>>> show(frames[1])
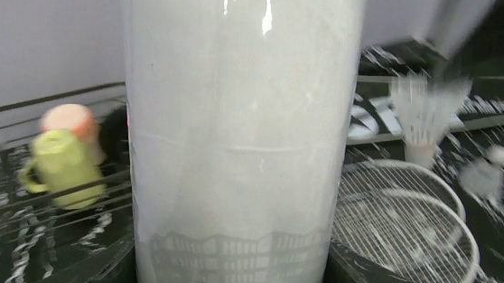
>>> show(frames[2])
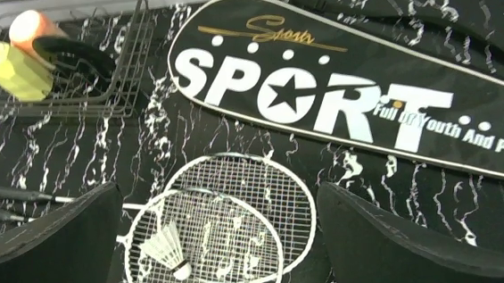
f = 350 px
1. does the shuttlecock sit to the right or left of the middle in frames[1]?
right
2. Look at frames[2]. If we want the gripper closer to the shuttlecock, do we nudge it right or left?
left
